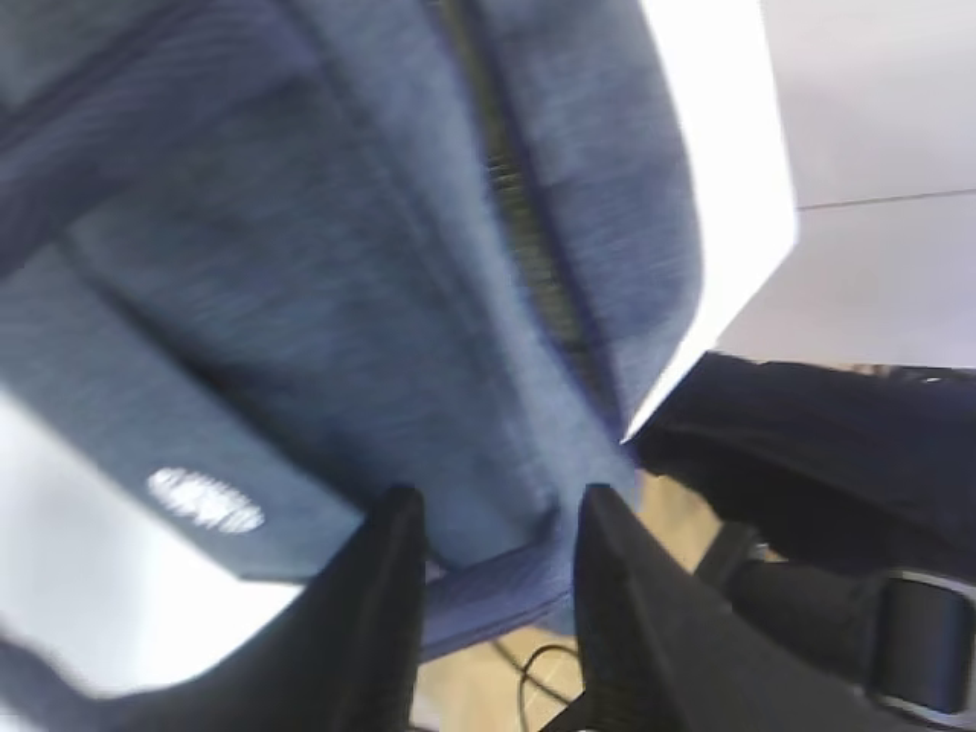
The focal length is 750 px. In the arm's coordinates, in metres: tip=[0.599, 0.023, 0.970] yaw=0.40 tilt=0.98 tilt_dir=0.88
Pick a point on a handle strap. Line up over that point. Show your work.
Handle strap: at (488, 587)
Going straight down, the gripper lands at: (7, 459)
Error right in the picture ≈ 0.008 m
Error up in the picture ≈ -0.008 m
Picture right, in the arm's axes = (cos(yaw), sin(yaw)) = (cos(0.40), sin(0.40)) = (0.921, 0.389)
Picture up, in the arm's axes = (-sin(yaw), cos(yaw)) = (-0.389, 0.921)
Move = error right · picture right + error up · picture up = 0.008 · (0.921, 0.389) + (-0.008) · (-0.389, 0.921) = (0.010, -0.004) m
New position = tip + move = (0.599, 0.023) + (0.010, -0.004) = (0.609, 0.019) m
Length of the move = √(0.010² + (-0.004)²) = 0.011 m
Already lined up (within 0.02 m)? 0.011 < 0.02, so yes
